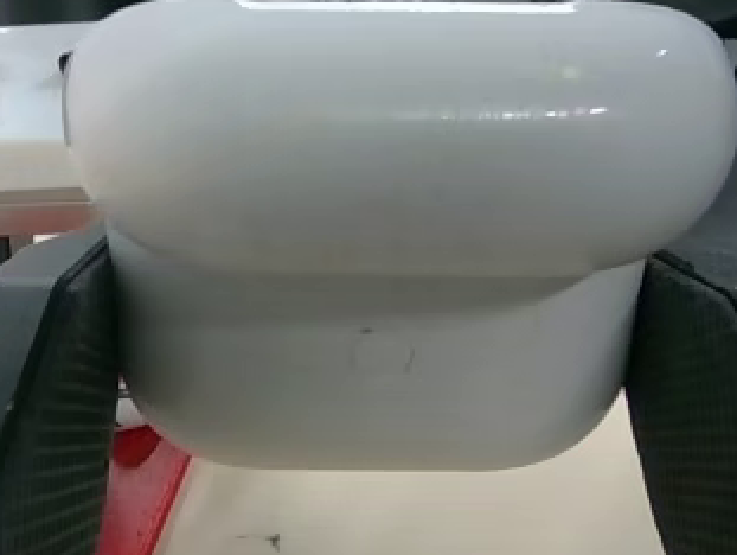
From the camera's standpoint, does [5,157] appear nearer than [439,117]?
No

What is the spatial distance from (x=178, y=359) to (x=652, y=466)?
1.82 inches

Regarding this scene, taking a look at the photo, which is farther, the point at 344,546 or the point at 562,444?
the point at 344,546

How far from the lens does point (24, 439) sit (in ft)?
0.214

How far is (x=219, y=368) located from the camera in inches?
3.54

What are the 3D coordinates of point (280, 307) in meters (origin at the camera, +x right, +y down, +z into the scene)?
(-0.008, 0.003, 0.085)

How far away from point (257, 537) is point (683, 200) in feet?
0.717

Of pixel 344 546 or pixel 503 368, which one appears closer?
pixel 503 368

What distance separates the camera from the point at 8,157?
21.3cm

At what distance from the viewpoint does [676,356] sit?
0.087m

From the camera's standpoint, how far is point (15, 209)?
0.752ft

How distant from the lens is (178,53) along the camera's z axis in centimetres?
7.2

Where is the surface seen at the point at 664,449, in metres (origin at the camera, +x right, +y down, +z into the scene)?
(0.027, 0.016, 0.089)

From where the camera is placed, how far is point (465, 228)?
7.4 centimetres

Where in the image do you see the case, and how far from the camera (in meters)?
[404, 219], 0.073 meters

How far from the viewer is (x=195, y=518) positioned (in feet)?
0.914

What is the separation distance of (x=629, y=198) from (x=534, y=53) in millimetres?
13
